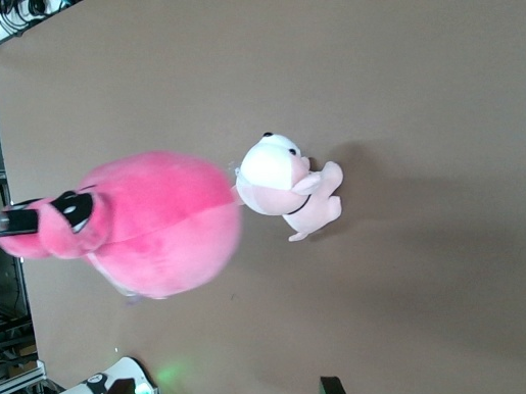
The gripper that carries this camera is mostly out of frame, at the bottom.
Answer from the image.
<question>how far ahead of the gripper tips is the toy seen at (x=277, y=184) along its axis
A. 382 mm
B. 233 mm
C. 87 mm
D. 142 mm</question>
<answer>A</answer>
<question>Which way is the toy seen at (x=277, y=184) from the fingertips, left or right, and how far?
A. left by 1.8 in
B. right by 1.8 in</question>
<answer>B</answer>
